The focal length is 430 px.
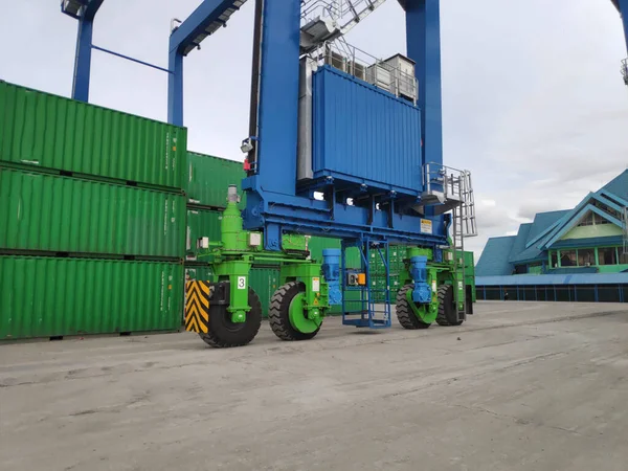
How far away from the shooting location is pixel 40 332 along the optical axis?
36.3 feet

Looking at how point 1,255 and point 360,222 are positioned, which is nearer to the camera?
point 1,255

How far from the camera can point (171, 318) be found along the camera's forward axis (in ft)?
43.7

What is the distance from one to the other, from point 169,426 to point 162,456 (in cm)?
82

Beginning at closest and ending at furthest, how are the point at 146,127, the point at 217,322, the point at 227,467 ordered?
the point at 227,467 → the point at 217,322 → the point at 146,127

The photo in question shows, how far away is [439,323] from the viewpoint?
1541cm

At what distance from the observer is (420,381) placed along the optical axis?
20.8 feet

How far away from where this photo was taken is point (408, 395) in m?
5.56

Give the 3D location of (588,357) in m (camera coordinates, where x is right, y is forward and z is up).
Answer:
(5.41, 8.44, -2.40)

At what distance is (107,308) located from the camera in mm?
12062

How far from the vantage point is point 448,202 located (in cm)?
1572

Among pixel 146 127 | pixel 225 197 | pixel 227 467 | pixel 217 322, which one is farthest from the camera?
pixel 225 197

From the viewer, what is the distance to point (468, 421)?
448cm

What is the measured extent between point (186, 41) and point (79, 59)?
14.7ft

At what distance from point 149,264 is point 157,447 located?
9921mm

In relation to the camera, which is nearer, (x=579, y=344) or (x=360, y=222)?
(x=579, y=344)

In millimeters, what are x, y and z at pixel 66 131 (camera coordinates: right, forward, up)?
(-6836, 11828, 2876)

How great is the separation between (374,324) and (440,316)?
9.95 ft

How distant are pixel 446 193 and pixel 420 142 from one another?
1997mm

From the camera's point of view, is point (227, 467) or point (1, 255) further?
point (1, 255)

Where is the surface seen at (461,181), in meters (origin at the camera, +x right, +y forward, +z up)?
(5.24, 15.26, 1.92)

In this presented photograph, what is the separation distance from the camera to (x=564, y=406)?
503 centimetres

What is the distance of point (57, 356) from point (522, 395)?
8.58 metres
